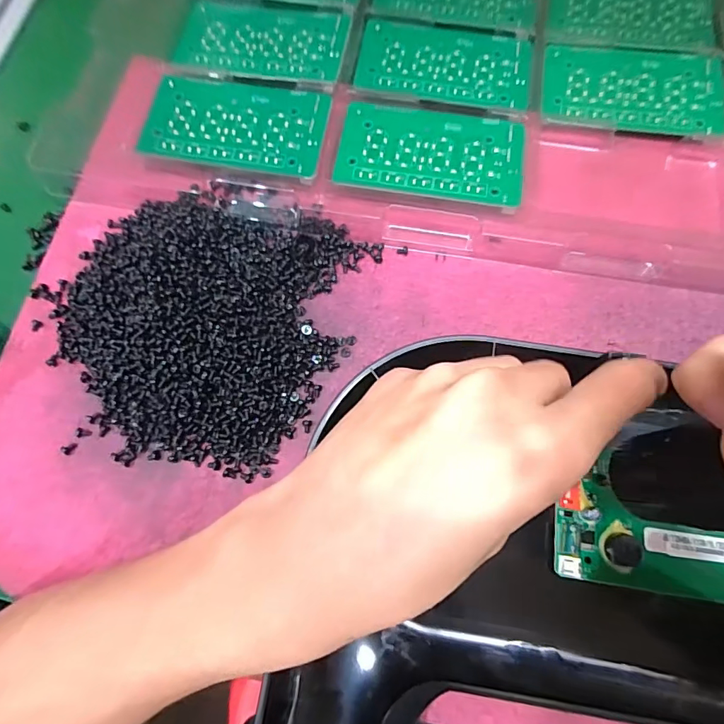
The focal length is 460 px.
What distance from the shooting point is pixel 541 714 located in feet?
0.648

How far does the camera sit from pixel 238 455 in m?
0.227

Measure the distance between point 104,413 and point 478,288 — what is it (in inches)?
8.21

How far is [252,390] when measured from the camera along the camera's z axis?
0.750 ft

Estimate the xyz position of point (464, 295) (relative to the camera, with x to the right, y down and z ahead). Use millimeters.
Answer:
(57, -37, 252)

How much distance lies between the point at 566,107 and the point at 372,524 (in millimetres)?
279

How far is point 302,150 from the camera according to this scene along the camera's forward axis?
265 mm

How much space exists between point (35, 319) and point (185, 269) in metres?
0.089

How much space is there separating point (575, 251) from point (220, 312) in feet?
0.654

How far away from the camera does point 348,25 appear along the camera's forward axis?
0.294 meters

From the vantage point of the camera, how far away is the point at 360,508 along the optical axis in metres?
0.133

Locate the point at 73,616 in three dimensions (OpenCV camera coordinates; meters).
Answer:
(-0.105, 0.092, 0.166)

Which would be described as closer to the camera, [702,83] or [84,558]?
[84,558]

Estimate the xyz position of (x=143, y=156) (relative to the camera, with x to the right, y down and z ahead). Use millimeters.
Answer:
(-126, -119, 264)

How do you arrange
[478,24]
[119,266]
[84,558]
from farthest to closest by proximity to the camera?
[478,24]
[119,266]
[84,558]

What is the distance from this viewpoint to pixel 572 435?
0.420 feet

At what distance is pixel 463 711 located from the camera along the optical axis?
0.198 m

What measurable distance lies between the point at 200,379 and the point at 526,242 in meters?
0.193

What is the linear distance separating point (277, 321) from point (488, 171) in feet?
0.484

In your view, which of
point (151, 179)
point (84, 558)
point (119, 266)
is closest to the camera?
point (84, 558)

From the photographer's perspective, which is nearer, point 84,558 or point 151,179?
point 84,558

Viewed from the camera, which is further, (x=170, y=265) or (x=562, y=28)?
(x=562, y=28)

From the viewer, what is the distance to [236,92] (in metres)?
0.277
